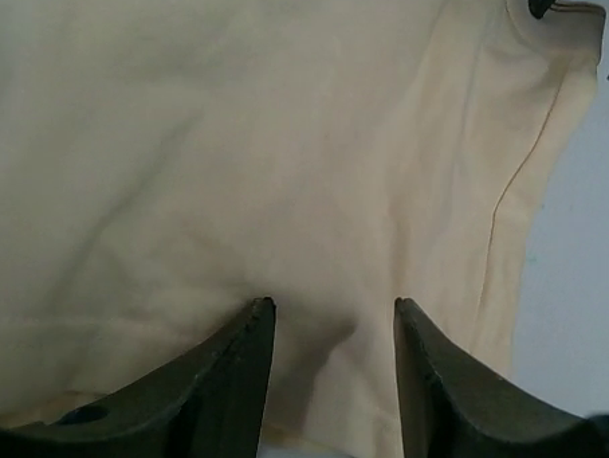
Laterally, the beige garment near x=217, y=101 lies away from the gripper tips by 0.031 metres to the left.
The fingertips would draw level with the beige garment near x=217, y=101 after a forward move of 0.037 metres.
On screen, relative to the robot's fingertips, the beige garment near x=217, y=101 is higher.
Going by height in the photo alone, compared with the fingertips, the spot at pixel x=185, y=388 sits lower.
